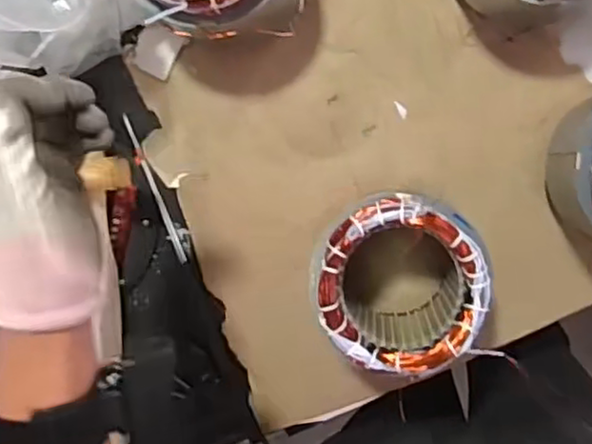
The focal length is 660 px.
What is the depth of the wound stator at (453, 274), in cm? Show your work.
Edge pixels: (403, 192), (403, 378)
Physical size ≈ 17.2 cm
Size in the image = 378 − 192 = 186 px
Distance from the camera = focal length × physical size / size in the image = 660 × 17.2 / 186 = 61.0 cm
